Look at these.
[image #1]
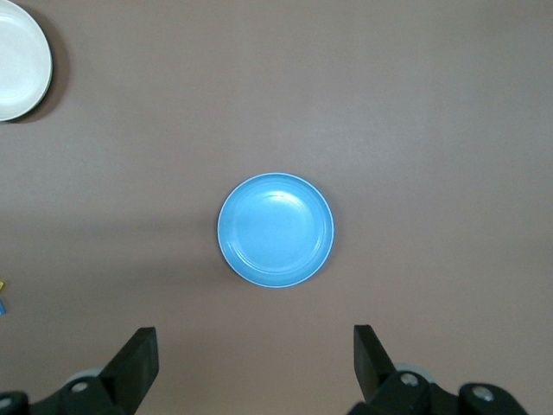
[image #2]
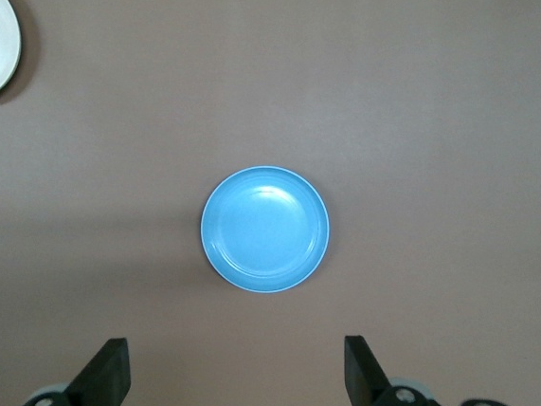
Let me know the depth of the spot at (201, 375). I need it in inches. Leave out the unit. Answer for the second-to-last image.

24.6

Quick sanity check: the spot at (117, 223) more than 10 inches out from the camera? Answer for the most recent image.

Yes

